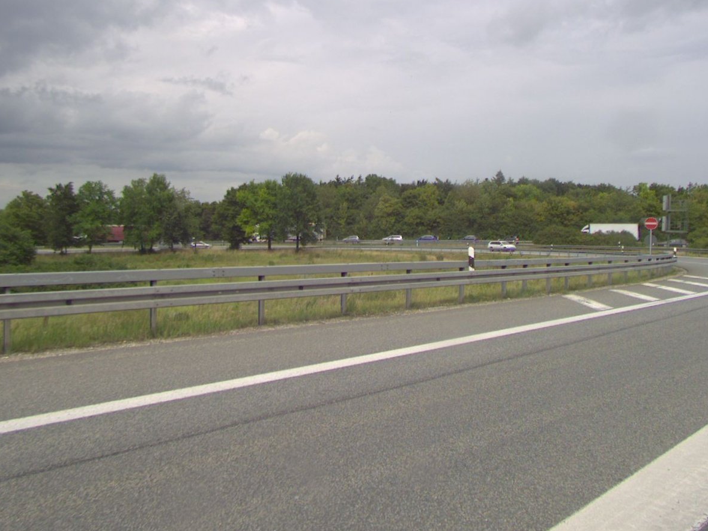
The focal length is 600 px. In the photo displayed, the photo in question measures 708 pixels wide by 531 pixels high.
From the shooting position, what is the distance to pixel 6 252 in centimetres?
5340

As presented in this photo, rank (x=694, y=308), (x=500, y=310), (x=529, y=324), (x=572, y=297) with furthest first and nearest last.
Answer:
(x=572, y=297) → (x=694, y=308) → (x=500, y=310) → (x=529, y=324)

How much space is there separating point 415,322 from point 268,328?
2536 mm

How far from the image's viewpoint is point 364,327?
977 centimetres

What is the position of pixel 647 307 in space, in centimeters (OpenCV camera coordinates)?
(629, 86, 1316)

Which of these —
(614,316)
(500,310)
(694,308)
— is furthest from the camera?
(694,308)

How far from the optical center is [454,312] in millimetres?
11856

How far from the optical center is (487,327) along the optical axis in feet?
32.4

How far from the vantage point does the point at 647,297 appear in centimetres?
1561

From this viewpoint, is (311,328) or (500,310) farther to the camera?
(500,310)

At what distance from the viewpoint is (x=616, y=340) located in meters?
8.82

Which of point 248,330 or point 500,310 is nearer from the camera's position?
point 248,330

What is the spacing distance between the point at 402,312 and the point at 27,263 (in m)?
56.7

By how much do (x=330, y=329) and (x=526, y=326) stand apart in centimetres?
329

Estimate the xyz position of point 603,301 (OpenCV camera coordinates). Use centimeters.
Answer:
(587, 79, 1438)

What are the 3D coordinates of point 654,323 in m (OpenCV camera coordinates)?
(5.19, 0.95, 10.60)

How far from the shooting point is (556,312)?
39.7 ft

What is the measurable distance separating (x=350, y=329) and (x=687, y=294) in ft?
37.2

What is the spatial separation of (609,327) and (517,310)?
2425mm

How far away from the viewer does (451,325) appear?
1015 cm

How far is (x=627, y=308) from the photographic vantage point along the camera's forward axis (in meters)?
12.9

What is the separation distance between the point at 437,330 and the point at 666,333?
356cm
